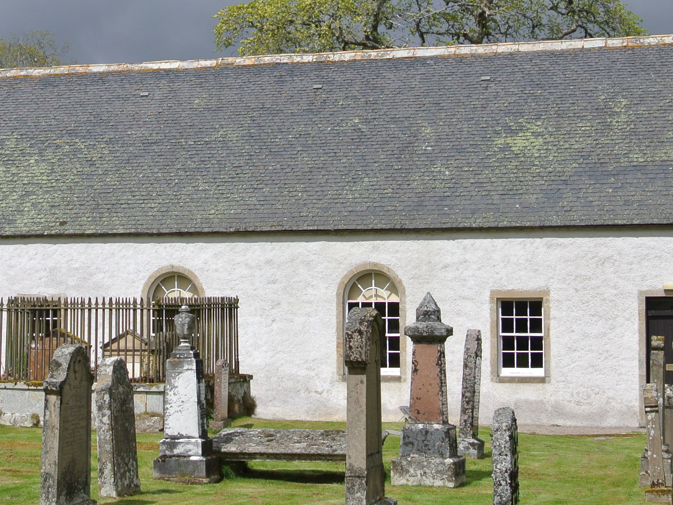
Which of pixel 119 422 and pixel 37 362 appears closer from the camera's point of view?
pixel 119 422

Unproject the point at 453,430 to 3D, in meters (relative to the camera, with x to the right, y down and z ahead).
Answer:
(1.58, 2.41, 16.03)

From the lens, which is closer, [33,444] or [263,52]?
[33,444]

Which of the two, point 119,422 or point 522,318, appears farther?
point 522,318

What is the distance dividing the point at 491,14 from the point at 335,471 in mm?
26557

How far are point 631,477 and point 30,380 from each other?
11653 mm

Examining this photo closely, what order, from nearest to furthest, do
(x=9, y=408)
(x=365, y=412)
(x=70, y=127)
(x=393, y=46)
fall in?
(x=365, y=412) < (x=9, y=408) < (x=70, y=127) < (x=393, y=46)

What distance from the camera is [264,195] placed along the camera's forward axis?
2615 cm

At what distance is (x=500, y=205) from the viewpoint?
24.8 metres

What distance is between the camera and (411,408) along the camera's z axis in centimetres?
1593

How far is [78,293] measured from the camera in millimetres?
26176

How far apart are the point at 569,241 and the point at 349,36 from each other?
16.9 meters

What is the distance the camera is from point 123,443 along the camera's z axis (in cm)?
1416

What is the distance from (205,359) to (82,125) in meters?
7.83

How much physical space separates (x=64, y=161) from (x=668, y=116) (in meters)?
14.1

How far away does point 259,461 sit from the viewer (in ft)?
53.7

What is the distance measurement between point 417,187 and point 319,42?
1422 centimetres

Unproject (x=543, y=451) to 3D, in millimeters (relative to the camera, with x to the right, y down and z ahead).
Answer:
(3422, 3286, 19733)

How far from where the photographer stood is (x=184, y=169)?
89.7 feet

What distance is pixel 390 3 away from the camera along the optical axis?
4027cm

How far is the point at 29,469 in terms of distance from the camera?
16656mm

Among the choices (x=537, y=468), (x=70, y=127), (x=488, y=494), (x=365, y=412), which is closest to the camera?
(x=365, y=412)

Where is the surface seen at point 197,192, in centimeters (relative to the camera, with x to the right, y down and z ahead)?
(-316, -138, 2657)
